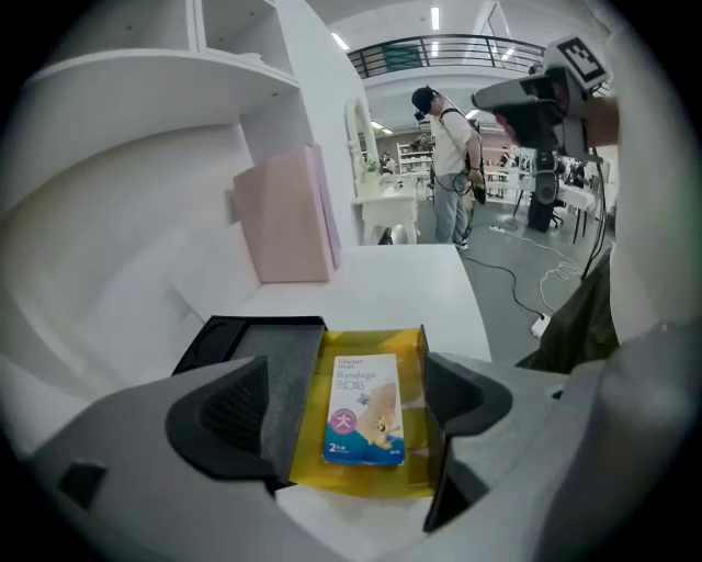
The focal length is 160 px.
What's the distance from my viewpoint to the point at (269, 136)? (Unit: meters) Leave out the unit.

0.370

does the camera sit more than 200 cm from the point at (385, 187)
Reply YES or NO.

NO

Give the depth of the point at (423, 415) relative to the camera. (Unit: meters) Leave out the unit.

0.157

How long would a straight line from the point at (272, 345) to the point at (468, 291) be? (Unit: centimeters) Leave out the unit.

37.3

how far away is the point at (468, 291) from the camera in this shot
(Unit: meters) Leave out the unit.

0.297

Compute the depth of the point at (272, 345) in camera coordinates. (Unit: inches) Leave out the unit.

8.7

